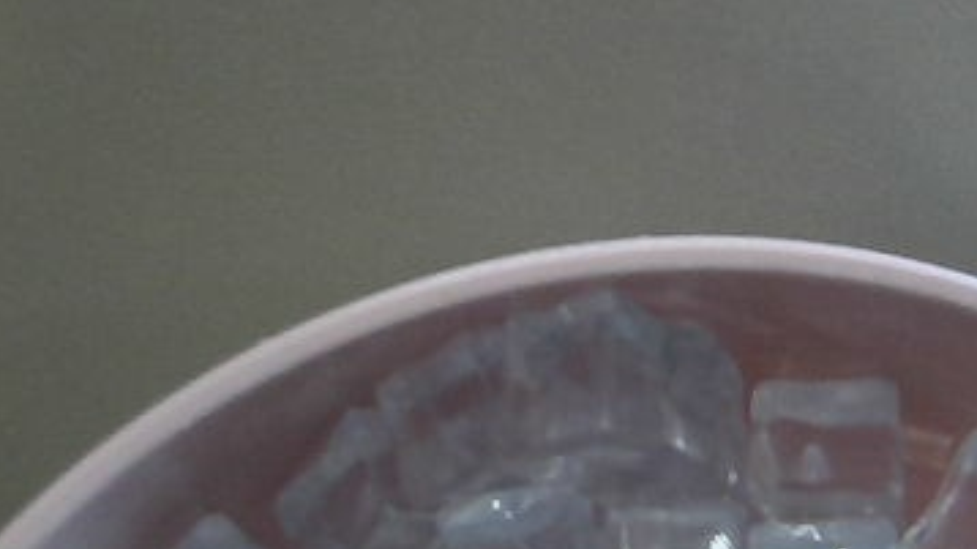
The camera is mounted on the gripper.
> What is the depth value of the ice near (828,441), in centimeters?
18.4 cm
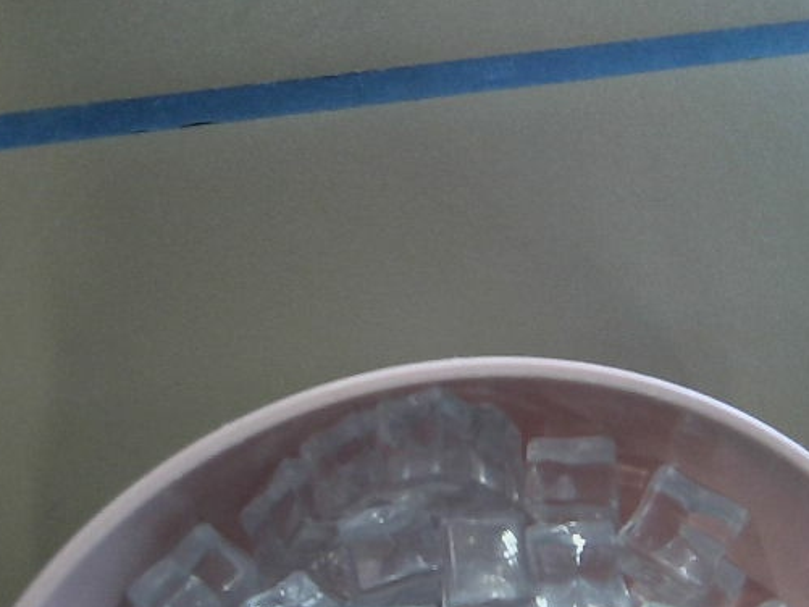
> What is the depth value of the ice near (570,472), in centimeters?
18.0 cm
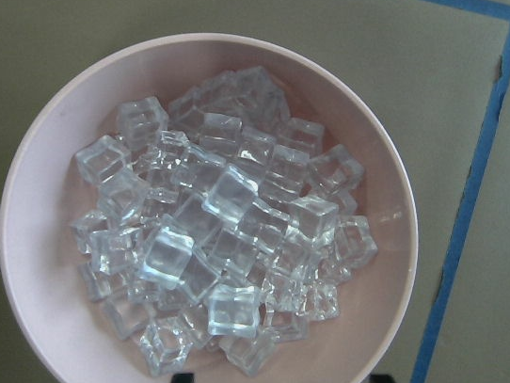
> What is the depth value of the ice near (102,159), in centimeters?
25.7 cm
